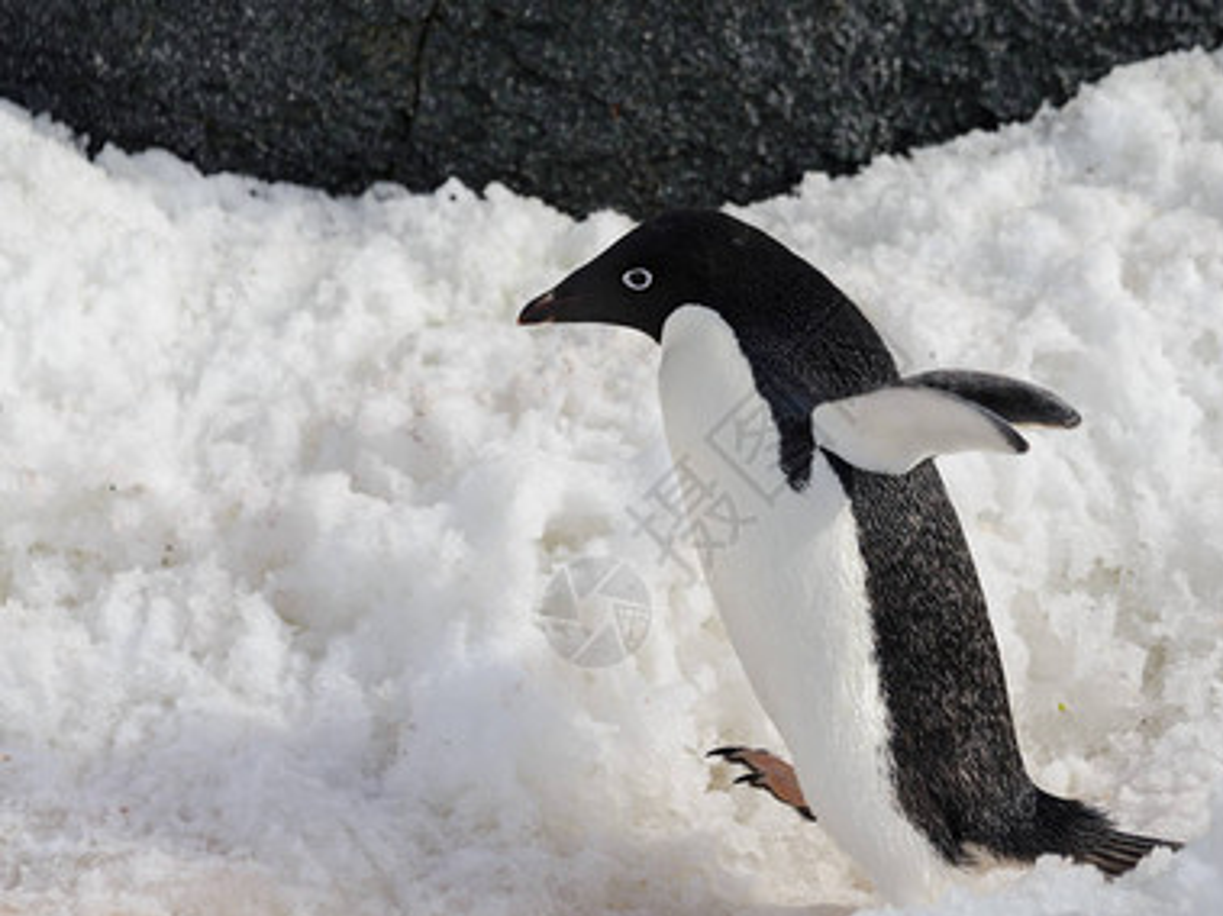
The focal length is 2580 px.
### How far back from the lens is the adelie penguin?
~197 centimetres

